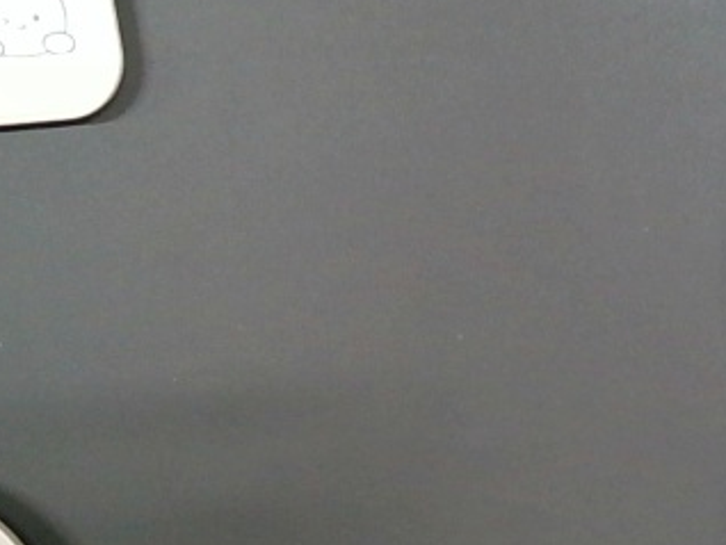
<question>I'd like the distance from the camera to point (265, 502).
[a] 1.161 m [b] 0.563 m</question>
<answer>b</answer>
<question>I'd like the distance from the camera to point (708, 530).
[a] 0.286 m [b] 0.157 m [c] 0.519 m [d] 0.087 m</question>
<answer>c</answer>
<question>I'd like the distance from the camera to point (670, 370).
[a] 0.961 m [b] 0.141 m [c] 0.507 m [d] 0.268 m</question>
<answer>c</answer>
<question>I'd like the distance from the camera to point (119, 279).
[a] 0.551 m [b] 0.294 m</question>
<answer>a</answer>
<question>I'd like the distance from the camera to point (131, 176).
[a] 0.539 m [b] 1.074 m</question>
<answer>a</answer>
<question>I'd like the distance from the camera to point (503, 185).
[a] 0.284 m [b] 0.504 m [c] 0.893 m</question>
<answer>b</answer>
